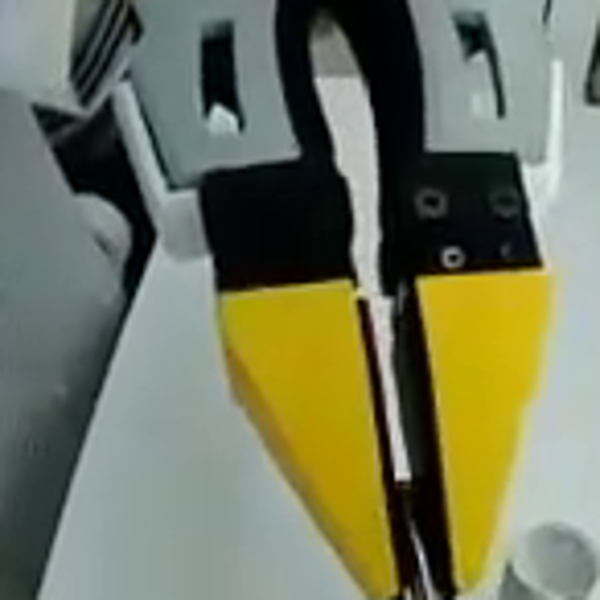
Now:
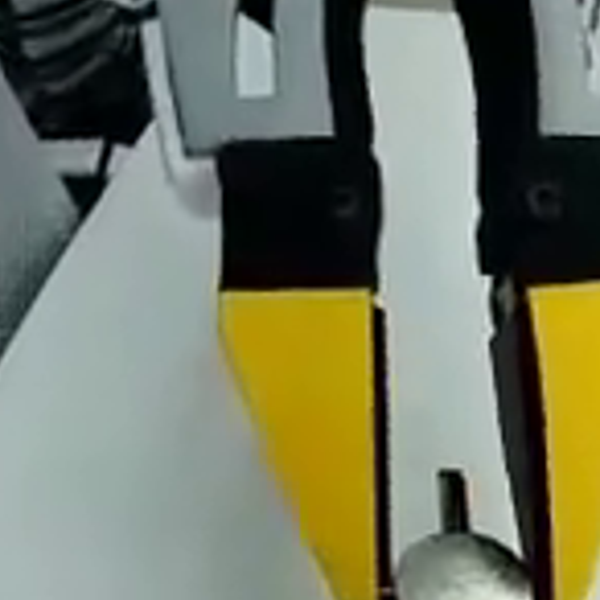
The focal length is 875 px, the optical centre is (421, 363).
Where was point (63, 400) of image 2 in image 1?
[148, 463]
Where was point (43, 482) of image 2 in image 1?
[145, 533]
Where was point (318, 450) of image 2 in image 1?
moved
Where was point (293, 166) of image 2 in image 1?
moved
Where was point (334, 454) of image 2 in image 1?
moved
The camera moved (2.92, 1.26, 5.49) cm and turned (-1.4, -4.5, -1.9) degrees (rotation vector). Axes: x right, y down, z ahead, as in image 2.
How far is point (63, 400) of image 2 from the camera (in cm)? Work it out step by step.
Match in image 1: (148, 463)
Lens distortion: too large to triangulate
Depth by eye ≈ 22.1 cm
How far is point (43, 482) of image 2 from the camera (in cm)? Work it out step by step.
Match in image 1: (145, 533)
Lens distortion: too large to triangulate
Depth by eye ≈ 19.9 cm
